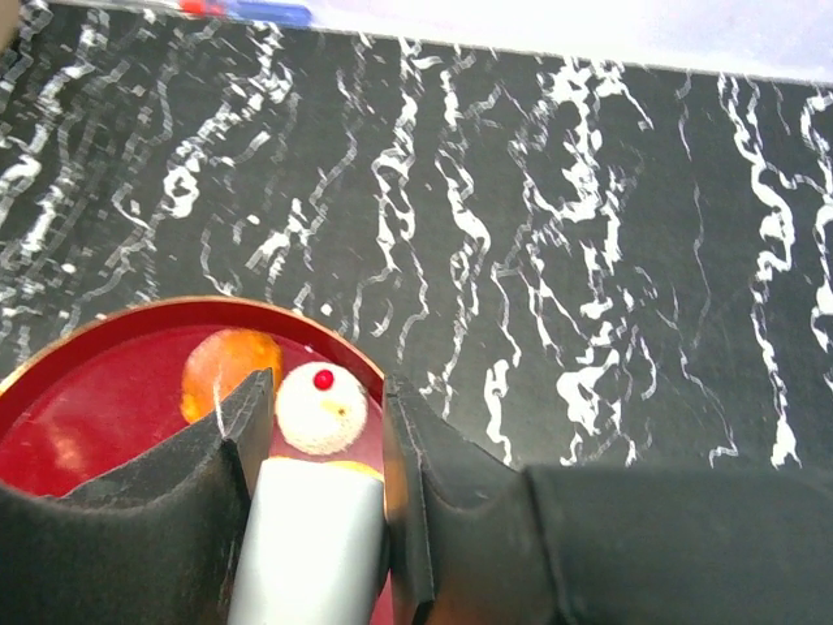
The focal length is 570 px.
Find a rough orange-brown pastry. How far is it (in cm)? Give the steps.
Pixel: (236, 352)
Opposite edges: (182, 387), (277, 345)
Apparent span = √((277 - 182)² + (387 - 345)²) = 104 px
True span ≈ 6.5 cm
Depth = focal length · true span / apparent span = 570 · 6.5 / 104 = 35.6 cm
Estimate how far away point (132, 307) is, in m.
0.361
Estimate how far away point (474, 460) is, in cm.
8.2
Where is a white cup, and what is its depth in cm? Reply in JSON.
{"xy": [309, 580], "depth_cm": 8.3}
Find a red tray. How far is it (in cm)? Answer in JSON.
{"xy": [82, 409], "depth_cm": 35.9}
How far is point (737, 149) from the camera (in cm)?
42.9
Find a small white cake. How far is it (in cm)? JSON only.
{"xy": [320, 397], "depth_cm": 32.5}
